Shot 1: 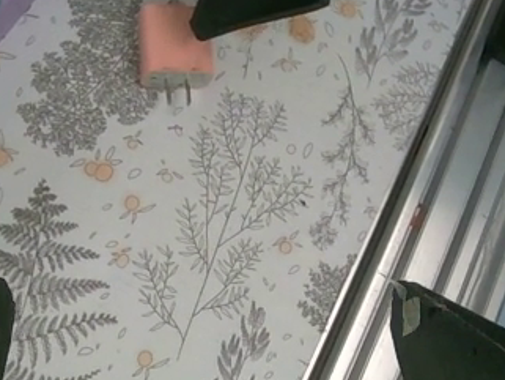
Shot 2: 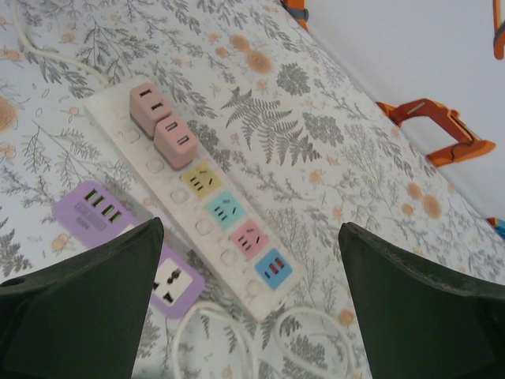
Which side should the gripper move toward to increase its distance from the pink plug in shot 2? right
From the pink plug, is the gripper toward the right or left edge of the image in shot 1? right
